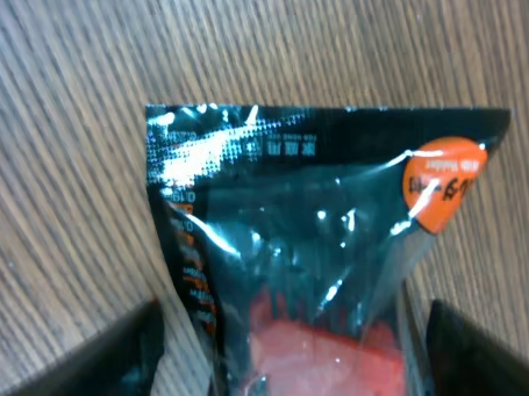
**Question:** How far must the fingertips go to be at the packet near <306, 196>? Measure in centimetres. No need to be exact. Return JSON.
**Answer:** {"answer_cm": 4}

